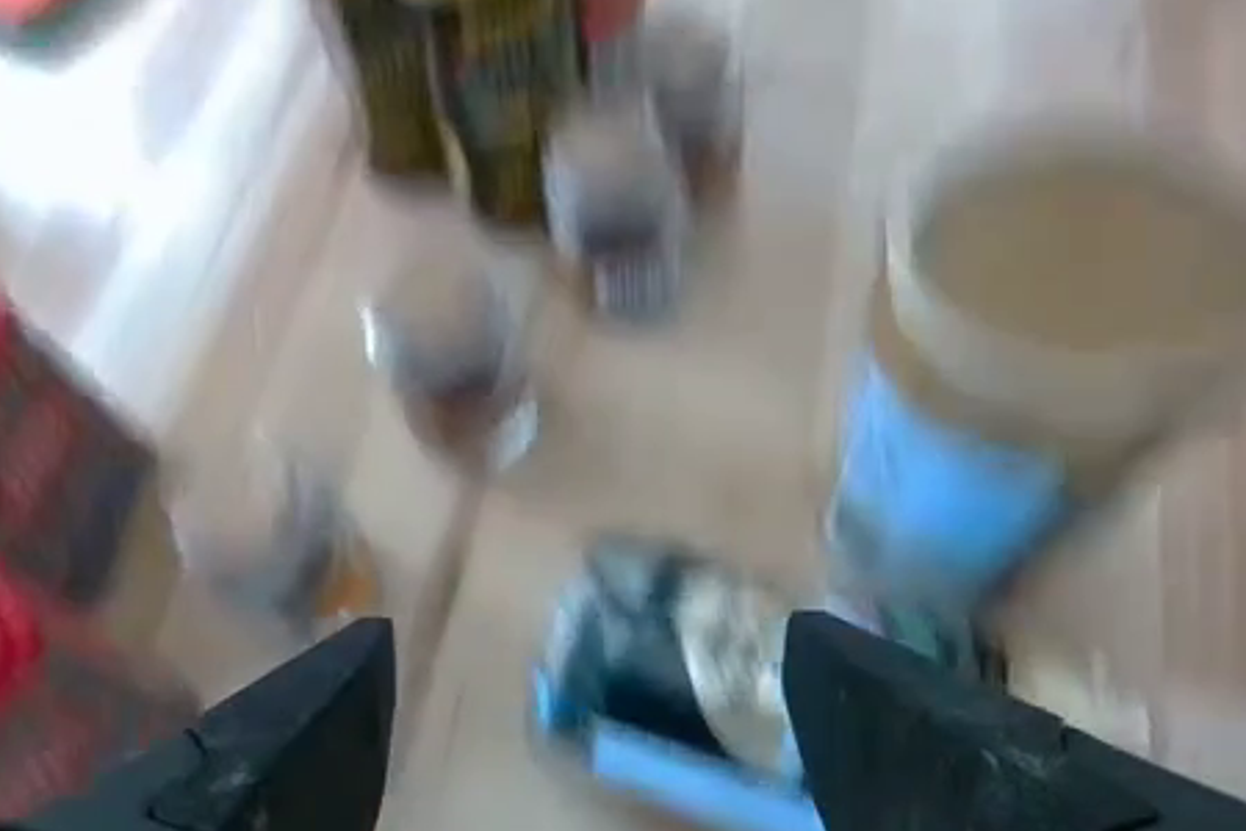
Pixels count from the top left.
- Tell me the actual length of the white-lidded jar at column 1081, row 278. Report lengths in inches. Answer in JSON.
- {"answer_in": 3.2}
